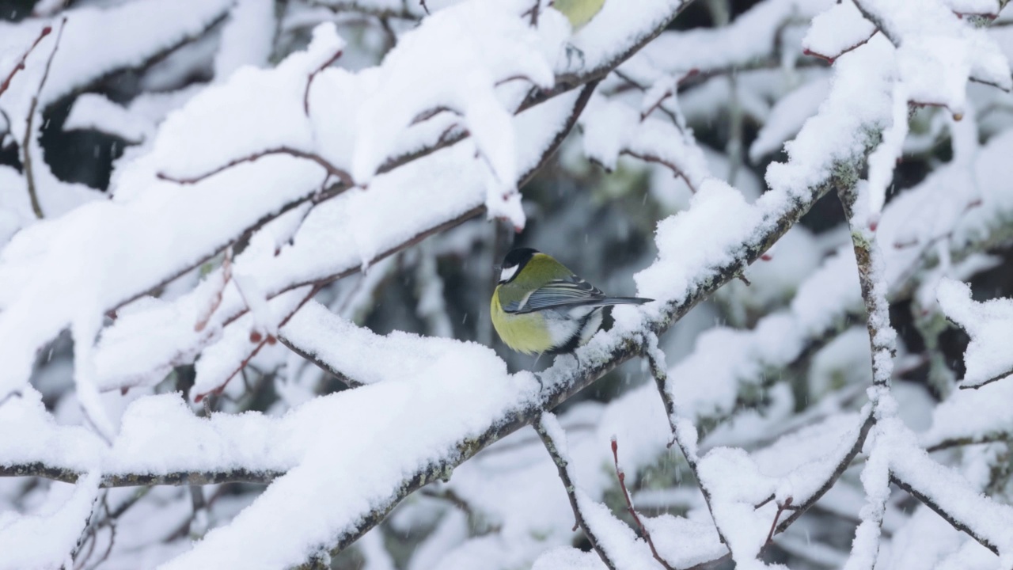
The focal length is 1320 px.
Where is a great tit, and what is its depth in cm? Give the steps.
Pixel: (546, 304)
Opposite edges: (495, 290), (650, 300)
Apparent size = sqrt((650 - 495)^2 + (300 - 290)^2) = 155 px
Physical size ≈ 11.5 cm
Distance = focal length * physical size / apparent size = 1320 * 11.5 / 155 = 97.9 cm
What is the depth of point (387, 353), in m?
0.75
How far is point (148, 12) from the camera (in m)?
1.12
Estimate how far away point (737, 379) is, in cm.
110.8
